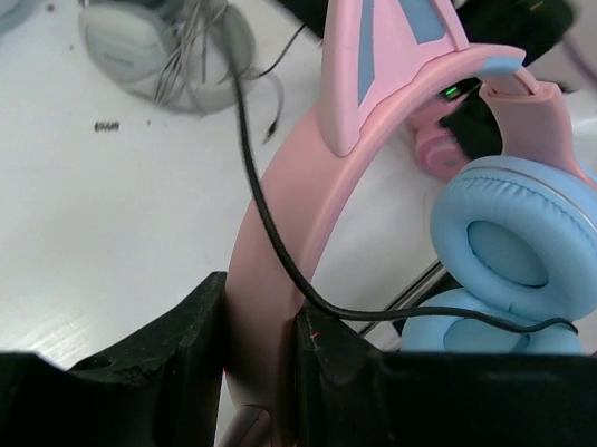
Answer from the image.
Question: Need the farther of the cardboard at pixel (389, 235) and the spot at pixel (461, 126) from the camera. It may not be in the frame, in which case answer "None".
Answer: None

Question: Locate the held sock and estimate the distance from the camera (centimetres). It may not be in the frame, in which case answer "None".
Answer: None

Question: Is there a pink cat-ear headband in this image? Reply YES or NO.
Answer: YES

